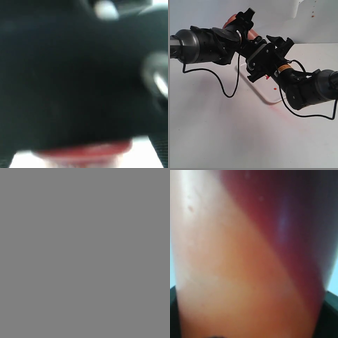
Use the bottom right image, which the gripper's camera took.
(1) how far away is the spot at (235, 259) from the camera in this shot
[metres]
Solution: ~0.063 metres.
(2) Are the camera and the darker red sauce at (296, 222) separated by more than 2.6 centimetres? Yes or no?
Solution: Yes.
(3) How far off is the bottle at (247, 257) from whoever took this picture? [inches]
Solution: ~2.4 inches.
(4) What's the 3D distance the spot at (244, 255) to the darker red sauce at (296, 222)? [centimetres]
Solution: ~2.1 centimetres.
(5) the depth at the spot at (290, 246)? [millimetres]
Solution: ~62 millimetres.
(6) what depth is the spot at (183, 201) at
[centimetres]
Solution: ~6.0 centimetres.
